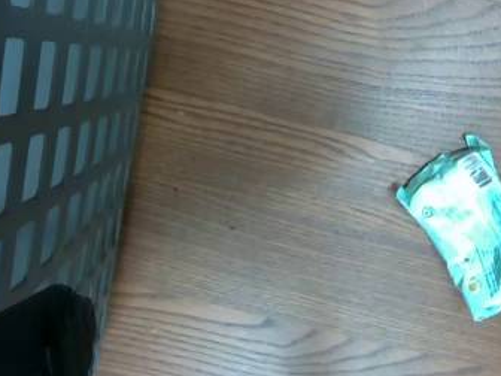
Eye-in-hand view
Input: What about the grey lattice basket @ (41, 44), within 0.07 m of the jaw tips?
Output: No.
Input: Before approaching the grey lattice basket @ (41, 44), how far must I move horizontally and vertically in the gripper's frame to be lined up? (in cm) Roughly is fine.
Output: Left by 10 cm, up by 3 cm.
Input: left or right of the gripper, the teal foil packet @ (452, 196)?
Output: Right.
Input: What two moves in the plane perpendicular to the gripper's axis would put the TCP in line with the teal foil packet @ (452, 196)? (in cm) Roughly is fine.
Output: Right by 10 cm, down by 12 cm.
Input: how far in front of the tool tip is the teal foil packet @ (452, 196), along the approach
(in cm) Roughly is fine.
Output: 23 cm.
